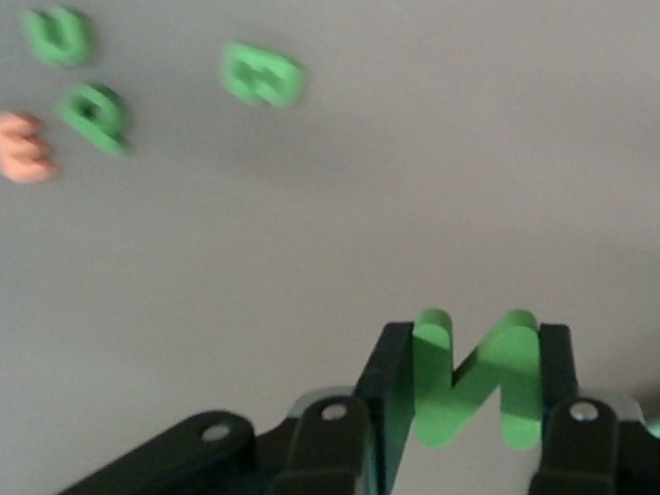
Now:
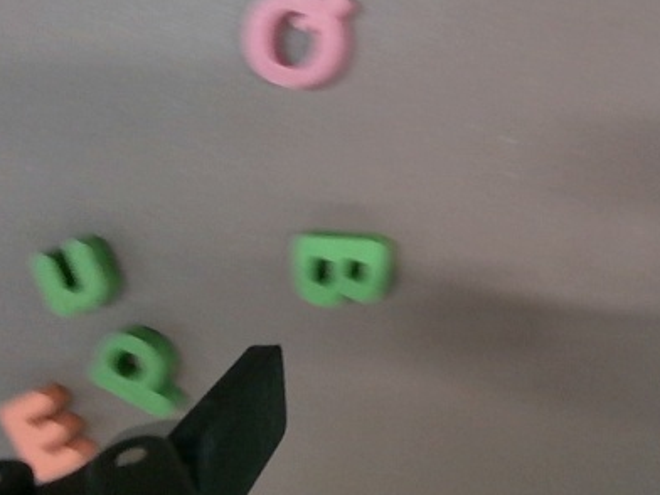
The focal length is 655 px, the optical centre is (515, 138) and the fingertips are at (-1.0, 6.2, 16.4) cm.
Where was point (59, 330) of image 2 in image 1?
[38, 71]
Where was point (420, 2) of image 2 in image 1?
out of view
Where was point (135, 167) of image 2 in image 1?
out of view
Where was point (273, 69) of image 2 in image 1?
out of view
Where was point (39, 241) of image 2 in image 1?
[32, 1]
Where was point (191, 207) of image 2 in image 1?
[156, 6]
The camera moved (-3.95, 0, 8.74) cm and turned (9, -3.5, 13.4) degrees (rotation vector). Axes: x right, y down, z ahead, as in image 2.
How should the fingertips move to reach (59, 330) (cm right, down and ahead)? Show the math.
Match in image 1: (38, 71)
Lens distortion: small
Corrected for the turn = (38, 71) rotated by (-9, 3.5, -13.4) degrees = (102, 278)
Shift in y = 278 - 330 = -52 px
Pixels from centre = 278 - 138 = 140 px
Depth = (focal length * move down - pixels from centre * move ahead) / shift = (655 * 0 - 140 * 8.74) / (-52) = (0 - 1223.6) / (-52) = -1223.6 / (-52) = 23.5 cm
Right of the camera ~ -16.6 cm
Down from the camera ~ 7.0 cm
Offset = (right, down, depth) - fingertips = (-16.6, 7.0, 23.5) - (-1.0, 6.2, 16.4) = (-15.6, 0.8, 7.1) cm
Would closing now pinch that exact spot? no
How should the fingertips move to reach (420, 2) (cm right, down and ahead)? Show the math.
Match in image 1: out of view, so can't triangulate
Depth by eye ~ 22.3 cm
Right of the camera = (x - centre x) * depth / focal length = (420 - 515) * 22.3 / 655 = -3.2 cm
Down from the camera = (y - centre y) * depth / focal length = (2 - 138) * 22.3 / 655 = -4.6 cm
Offset = (right, down, depth) - fingertips = (-3.2, -4.6, 22.3) - (-1.0, 6.2, 16.4) = (-2.2, -10.8, 5.9) cm
Would closing now pinch that exact spot? no
